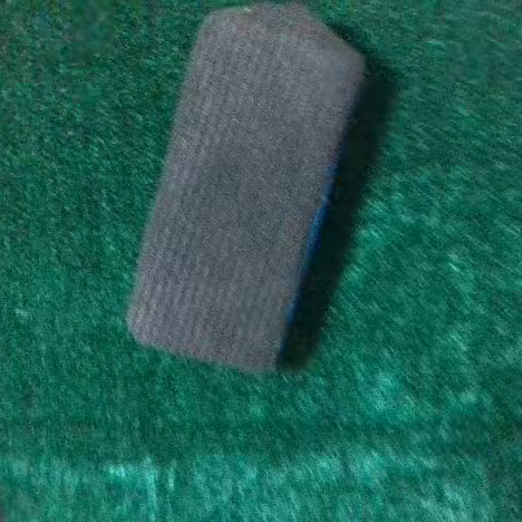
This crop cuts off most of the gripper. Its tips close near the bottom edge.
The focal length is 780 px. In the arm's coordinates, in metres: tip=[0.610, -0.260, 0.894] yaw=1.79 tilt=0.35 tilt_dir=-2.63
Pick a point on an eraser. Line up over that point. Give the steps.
Eraser: pixel (272, 83)
Going straight down, the gripper lands at: (336, 372)
Offset right in the picture ≈ -0.020 m
Offset up in the picture ≈ 0.098 m
Picture right, in the arm's axes = (cos(yaw), sin(yaw)) = (cos(1.79), sin(1.79)) = (-0.217, 0.976)
Picture up, in the arm's axes = (-sin(yaw), cos(yaw)) = (-0.976, -0.217)
Move = offset right × picture right + offset up × picture up = -0.020 × (-0.217, 0.976) + 0.098 × (-0.976, -0.217) = (-0.091, -0.041) m
Goal = tip + move = (0.610, -0.260) + (-0.091, -0.041) = (0.519, -0.301) m
Distance to move = √((-0.091)² + (-0.041)²) = 0.100 m
Lined up to begin with (within 0.02 m)? 0.100 ≥ 0.02, so no
